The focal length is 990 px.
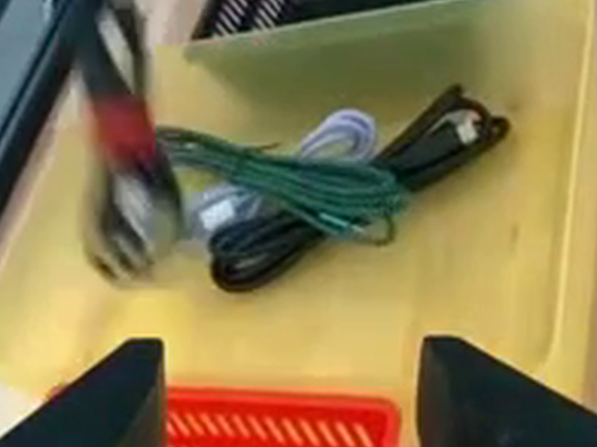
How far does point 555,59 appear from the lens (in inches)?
17.02

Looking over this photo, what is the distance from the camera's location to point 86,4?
408mm

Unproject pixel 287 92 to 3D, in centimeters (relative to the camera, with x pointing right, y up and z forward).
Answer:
(-0.7, 6.5, 49.2)

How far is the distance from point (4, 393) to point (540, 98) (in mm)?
292

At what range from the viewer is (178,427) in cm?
38.0

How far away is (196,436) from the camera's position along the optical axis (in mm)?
381

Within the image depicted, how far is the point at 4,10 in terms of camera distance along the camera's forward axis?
2457 millimetres

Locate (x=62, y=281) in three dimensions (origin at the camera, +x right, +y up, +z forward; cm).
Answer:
(-11.5, -2.8, 46.9)

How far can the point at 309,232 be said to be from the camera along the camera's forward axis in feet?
1.461

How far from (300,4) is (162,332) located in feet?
0.707

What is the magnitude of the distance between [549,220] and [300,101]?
141mm

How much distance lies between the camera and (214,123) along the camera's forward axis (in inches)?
20.30

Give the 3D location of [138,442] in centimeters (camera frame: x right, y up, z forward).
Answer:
(-1.4, -1.9, 8.3)

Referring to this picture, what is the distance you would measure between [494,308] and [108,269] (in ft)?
0.592

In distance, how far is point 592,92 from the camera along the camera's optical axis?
0.391 metres

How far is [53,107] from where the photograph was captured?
2.028ft

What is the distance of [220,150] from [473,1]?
0.468 feet

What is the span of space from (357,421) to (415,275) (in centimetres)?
10.5
